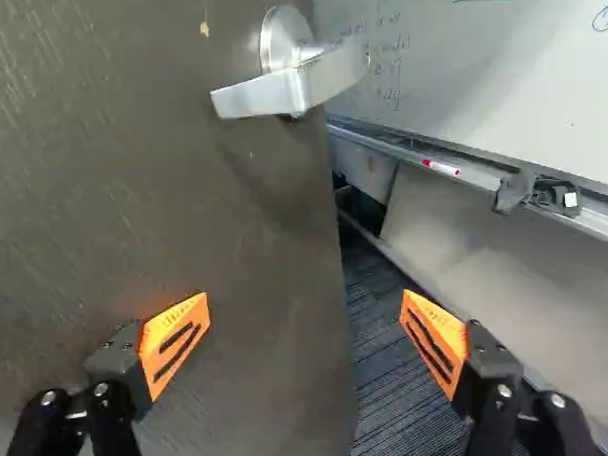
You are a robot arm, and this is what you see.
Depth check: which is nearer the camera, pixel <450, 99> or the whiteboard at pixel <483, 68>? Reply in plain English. I'd say the whiteboard at pixel <483, 68>.
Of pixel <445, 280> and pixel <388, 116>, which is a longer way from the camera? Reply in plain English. Pixel <445, 280> is further away.
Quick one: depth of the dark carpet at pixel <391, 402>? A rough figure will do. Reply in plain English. Depth: 852 mm.
